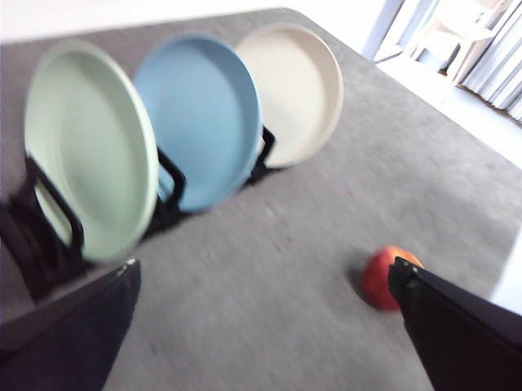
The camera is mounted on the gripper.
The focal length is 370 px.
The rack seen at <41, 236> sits 34.8 cm from the gripper's fingertips.
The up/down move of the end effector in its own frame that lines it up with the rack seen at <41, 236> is 10.4 cm down.
